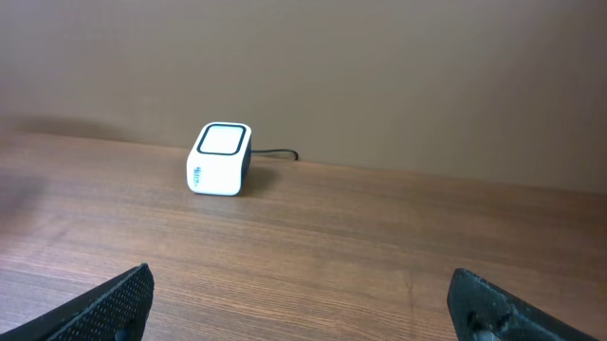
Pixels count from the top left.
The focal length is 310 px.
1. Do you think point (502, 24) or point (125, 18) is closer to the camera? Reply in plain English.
Closer: point (502, 24)
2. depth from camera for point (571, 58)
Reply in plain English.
Estimated at 48.3 centimetres.
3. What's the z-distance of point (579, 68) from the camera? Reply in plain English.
Roughly 48.7 centimetres.
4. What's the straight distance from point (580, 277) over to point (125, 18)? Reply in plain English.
That's roughly 82.4 centimetres.
